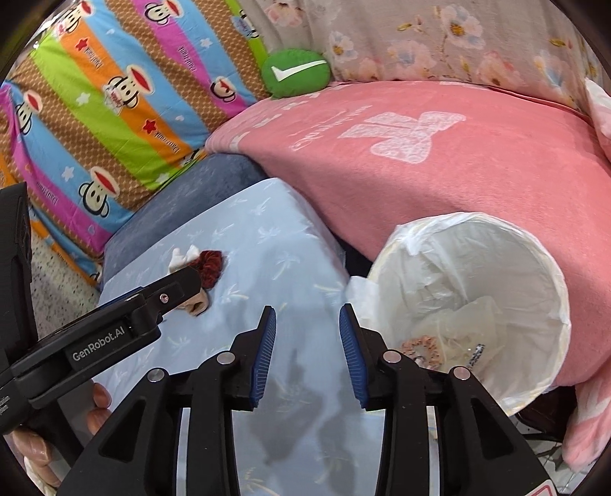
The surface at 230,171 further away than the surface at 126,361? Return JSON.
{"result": true}
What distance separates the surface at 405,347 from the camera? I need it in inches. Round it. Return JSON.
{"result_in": 13}
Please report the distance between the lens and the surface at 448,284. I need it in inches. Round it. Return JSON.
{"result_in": 13}
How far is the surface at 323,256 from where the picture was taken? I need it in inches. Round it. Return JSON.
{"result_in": 13}
